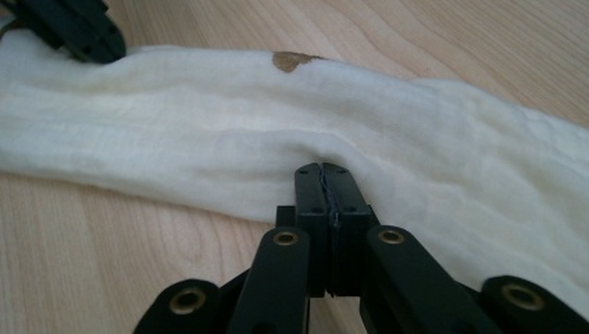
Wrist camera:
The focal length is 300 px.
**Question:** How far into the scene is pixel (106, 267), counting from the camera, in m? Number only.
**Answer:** 0.111

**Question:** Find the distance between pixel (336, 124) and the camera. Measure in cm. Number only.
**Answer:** 10.9

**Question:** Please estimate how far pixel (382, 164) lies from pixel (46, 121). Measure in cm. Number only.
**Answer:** 12.6

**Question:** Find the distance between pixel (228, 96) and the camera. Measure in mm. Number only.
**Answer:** 114

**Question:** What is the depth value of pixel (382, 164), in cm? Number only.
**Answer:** 10.1

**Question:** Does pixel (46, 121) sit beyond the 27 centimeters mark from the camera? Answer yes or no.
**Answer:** no

